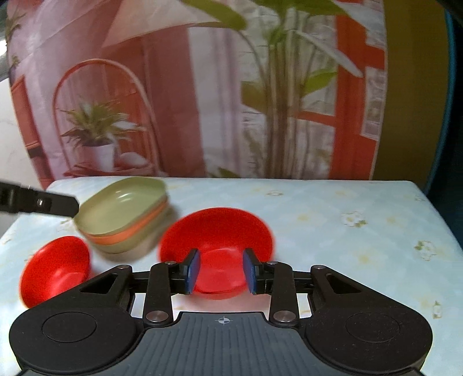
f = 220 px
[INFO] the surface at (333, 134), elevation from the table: 3.2 in.
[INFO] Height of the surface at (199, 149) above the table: 1.3 in.
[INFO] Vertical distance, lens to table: 8.1 in.
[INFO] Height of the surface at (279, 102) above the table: 5.5 in.
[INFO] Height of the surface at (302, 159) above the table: 0.7 in.
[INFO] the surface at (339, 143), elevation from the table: 2.5 in.
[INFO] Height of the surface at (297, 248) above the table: 0.0 in.
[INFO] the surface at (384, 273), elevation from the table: 0.0 in.
